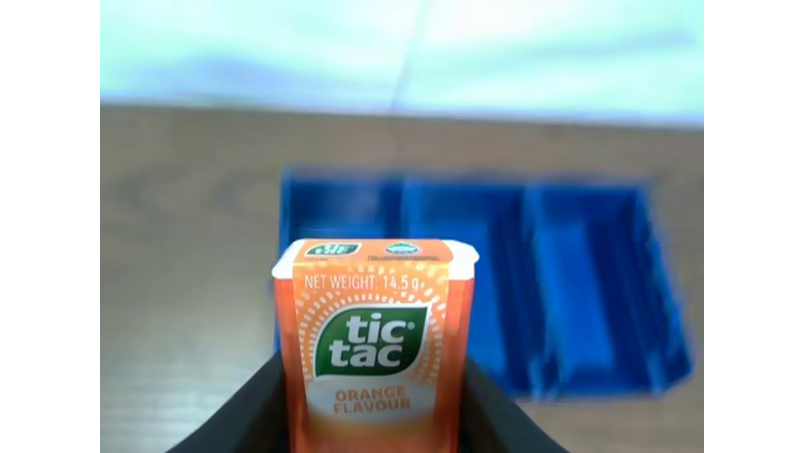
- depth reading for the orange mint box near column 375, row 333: 7.3 cm
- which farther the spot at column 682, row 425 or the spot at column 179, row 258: the spot at column 682, row 425
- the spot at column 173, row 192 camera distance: 35.2 cm
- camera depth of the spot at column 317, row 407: 7.5 cm
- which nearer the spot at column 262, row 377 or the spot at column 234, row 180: the spot at column 262, row 377
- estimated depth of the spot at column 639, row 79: 40.5 cm
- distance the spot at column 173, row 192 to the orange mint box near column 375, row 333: 34.9 cm
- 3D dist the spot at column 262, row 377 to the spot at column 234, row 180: 32.4 cm
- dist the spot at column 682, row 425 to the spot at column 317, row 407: 43.2 cm
